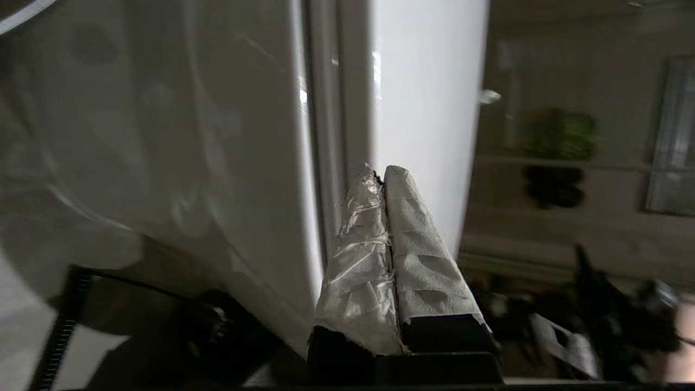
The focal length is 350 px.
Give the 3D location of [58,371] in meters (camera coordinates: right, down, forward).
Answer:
(-0.389, 0.229, 0.471)

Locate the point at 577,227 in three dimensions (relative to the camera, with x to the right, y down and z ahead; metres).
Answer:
(1.106, 0.124, 1.675)

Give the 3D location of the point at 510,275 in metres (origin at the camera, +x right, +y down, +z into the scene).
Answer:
(0.638, 0.290, 1.372)

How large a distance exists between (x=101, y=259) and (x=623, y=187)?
1.990 metres

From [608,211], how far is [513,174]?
0.449 meters

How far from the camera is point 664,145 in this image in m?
1.529

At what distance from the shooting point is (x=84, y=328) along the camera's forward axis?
494 millimetres

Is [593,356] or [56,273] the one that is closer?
[56,273]

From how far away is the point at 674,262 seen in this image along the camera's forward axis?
4.977ft

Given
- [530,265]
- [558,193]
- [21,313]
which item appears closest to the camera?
[21,313]

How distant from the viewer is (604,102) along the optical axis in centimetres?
159.1

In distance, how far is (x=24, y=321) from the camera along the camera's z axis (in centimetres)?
43.3

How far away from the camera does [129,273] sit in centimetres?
54.4

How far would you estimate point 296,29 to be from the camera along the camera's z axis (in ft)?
0.604

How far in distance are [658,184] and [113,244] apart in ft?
6.728

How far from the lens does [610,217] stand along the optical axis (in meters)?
1.628

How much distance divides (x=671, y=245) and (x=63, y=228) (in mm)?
2104

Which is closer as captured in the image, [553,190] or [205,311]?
[205,311]

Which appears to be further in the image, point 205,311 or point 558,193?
point 558,193

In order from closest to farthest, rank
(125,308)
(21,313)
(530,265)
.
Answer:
(21,313), (125,308), (530,265)

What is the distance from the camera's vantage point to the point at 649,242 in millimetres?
1561

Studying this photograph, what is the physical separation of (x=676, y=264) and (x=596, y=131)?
2.196 feet

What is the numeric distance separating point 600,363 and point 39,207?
0.919 m
